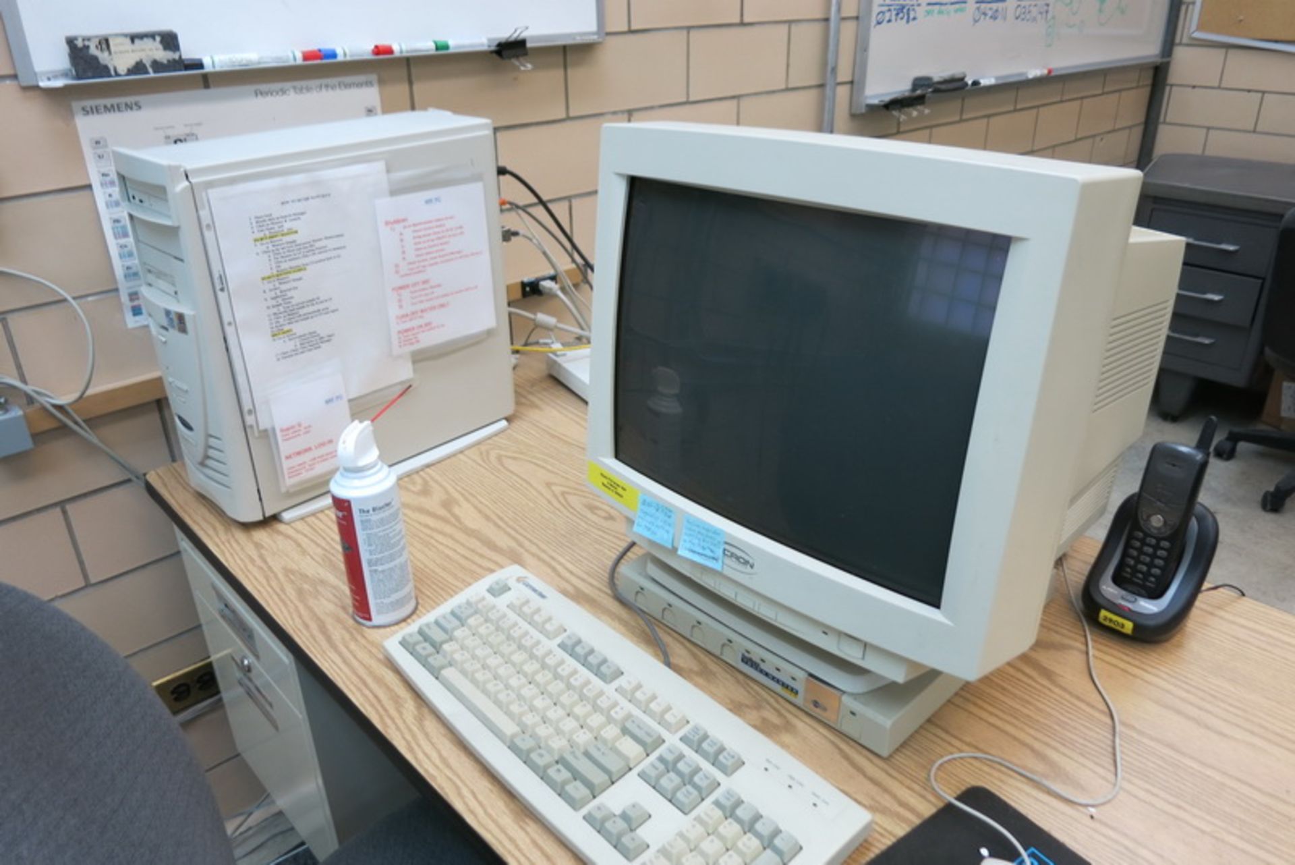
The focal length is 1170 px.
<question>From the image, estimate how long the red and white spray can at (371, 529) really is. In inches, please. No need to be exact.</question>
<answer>Estimated 8 inches.</answer>
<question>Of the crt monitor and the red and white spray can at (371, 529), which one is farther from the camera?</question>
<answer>It's the red and white spray can.</answer>
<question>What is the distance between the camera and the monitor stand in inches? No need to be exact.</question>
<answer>Roughly 42 inches.</answer>
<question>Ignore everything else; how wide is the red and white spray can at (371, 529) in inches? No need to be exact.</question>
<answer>2 inches, roughly.</answer>
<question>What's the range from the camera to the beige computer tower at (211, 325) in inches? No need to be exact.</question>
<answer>It's about 48 inches away.</answer>
